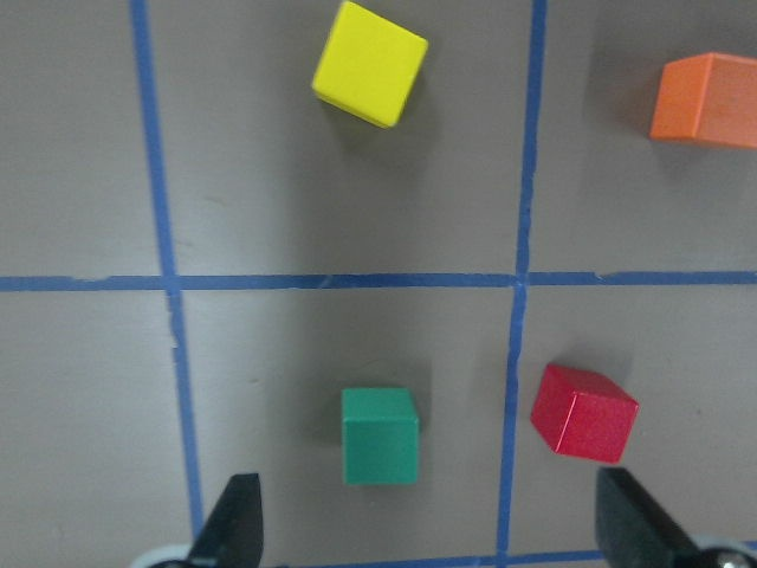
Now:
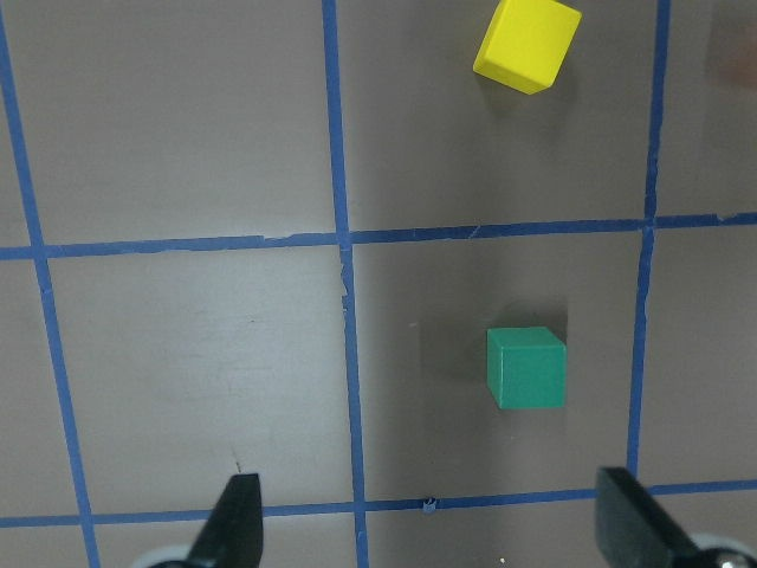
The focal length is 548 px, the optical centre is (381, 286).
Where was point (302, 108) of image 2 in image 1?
[115, 131]
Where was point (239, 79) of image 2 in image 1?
[37, 95]
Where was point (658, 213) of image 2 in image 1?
[531, 269]
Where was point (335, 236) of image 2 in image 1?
[160, 280]
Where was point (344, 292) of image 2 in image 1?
[174, 344]
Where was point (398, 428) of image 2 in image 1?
hidden
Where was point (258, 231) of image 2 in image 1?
[67, 272]
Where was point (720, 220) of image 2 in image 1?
[599, 279]
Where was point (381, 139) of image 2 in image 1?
[212, 171]
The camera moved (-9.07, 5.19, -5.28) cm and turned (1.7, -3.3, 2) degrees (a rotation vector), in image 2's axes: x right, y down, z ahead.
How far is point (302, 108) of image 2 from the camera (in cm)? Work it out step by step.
Match in image 1: (115, 131)
Lens distortion: small
With the camera's turn undone = (115, 131) rotated by (-1.7, 3.3, -2) degrees = (150, 161)
Shift in x = 150 - 302 = -152 px
Pixels from centre = 150 - 381 = -231 px
Depth = (focal length * move right - pixels from centre * move ahead) / shift = (548 * (-9.07) - (-231) * (-5.28)) / (-152) = (-4970.36 - 1219.68) / (-152) = -6190.04 / (-152) = 40.7 cm
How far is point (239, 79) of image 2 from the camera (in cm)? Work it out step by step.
Match in image 1: (37, 95)
Lens distortion: small
With the camera's turn undone = (37, 95) rotated by (-1.7, 3.3, -2) degrees = (77, 130)
Shift in x = 77 - 239 = -162 px
Pixels from centre = 77 - 381 = -304 px
Depth = (focal length * move right - pixels from centre * move ahead) / shift = (548 * (-9.07) - (-304) * (-5.28)) / (-162) = (-4970.36 - 1605.12) / (-162) = -6575.48 / (-162) = 40.6 cm
